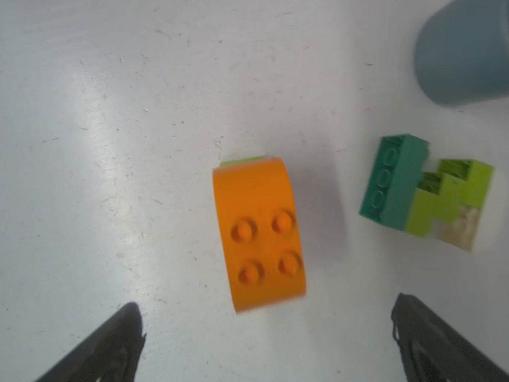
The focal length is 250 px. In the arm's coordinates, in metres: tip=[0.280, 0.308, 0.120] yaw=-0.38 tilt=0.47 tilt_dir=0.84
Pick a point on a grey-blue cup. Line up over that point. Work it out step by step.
Grey-blue cup: at (506, 21)
Spot straight below the gripper: (258, 298)
Offset right in the image ≈ 0.131 m
Offset up in the image ≈ 0.121 m
Image right, in the arm's axes = (cos(yaw), sin(yaw)) = (cos(-0.38), sin(-0.38)) = (0.929, -0.371)
Image up, in the arm's axes = (-sin(yaw), cos(yaw)) = (0.371, 0.929)
Move = offset right · image right + offset up · image up = 0.131 · (0.929, -0.371) + 0.121 · (0.371, 0.929) = (0.167, 0.064) m
New position = tip + move = (0.280, 0.308) + (0.167, 0.064) = (0.447, 0.372) m
Distance to move = √(0.167² + 0.064²) = 0.179 m
Lined up to begin with (within 0.02 m)? 0.179 ≥ 0.02, so no
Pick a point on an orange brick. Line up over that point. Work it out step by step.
Orange brick: at (260, 232)
Spot straight below the gripper: (258, 298)
Offset right in the image ≈ 0.000 m
Offset up in the image ≈ 0.026 m
Image right, in the arm's axes = (cos(yaw), sin(yaw)) = (cos(-0.38), sin(-0.38)) = (0.929, -0.371)
Image up, in the arm's axes = (-sin(yaw), cos(yaw)) = (0.371, 0.929)
Move = offset right · image right + offset up · image up = 0.000 · (0.929, -0.371) + 0.026 · (0.371, 0.929) = (0.010, 0.024) m
New position = tip + move = (0.280, 0.308) + (0.010, 0.024) = (0.290, 0.332) m
Distance to move = √(0.010² + 0.024²) = 0.026 m
Lined up to begin with (within 0.02 m)? 0.026 ≥ 0.02, so no
